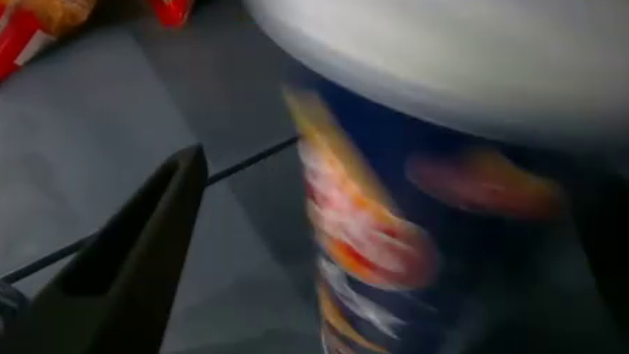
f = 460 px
Prompt: Pick the farther one: the spot at pixel <265, 182> or the spot at pixel <220, 322>.
Response: The spot at pixel <265, 182>

Prompt: From where this photo was taken, how far away is the spot at pixel <251, 222>?
Response: Approx. 27.6cm

Prompt: Which is the more faraway one, the spot at pixel <144, 109> or the spot at pixel <286, 227>?
Response: The spot at pixel <144, 109>

Prompt: how about the spot at pixel <33, 140>, is it farther than 60cm from the camera
Response: No

Prompt: Tell me how far into the scene the spot at pixel <216, 92> sits, measured from the camera.
Response: Approx. 34.3cm

